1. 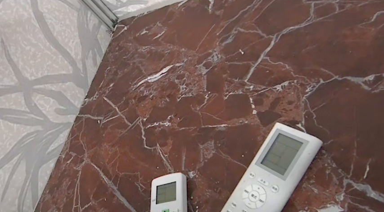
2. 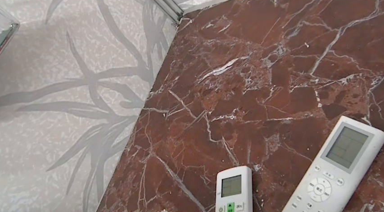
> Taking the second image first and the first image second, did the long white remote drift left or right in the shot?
Left
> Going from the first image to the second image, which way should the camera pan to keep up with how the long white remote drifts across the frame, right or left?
Right
